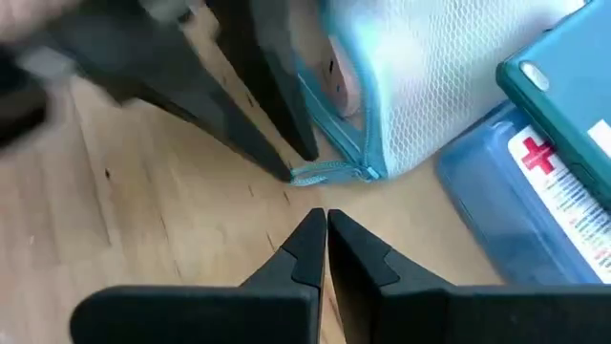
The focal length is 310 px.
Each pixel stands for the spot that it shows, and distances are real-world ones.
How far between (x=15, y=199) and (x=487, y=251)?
24.2 cm

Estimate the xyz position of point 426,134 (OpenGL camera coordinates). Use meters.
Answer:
(0.062, 0.020, -0.156)

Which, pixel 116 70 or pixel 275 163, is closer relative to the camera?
pixel 116 70

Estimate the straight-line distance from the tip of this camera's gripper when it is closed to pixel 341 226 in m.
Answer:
0.021

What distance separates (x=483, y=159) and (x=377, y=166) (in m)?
0.053

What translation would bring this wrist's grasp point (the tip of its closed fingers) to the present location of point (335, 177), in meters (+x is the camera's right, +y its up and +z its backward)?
(0.006, 0.016, -0.059)

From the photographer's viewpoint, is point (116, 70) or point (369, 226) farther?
point (369, 226)

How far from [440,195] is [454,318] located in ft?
0.507

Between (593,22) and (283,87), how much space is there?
0.541 feet

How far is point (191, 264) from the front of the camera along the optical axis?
0.493 ft

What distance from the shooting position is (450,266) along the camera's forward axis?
0.547 feet

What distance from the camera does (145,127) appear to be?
164mm

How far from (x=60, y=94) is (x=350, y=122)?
0.154m

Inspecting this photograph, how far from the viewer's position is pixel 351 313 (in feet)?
0.246

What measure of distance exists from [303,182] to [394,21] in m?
0.089

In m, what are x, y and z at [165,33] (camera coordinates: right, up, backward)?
(-0.046, 0.046, -0.101)

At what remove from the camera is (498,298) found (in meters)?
0.034

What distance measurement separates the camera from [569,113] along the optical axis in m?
0.142

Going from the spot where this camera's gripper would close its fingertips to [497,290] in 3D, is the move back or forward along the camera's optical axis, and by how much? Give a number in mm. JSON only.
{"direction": "back", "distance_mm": 74}

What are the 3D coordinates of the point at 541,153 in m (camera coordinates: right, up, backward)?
(0.112, 0.009, -0.144)

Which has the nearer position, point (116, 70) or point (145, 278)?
point (116, 70)

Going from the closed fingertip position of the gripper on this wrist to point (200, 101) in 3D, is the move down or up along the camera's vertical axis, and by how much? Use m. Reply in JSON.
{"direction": "up", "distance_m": 0.045}

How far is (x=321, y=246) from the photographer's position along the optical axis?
76 mm

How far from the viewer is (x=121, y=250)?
0.483 feet

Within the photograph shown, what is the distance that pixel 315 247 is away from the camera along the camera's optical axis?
0.075 m
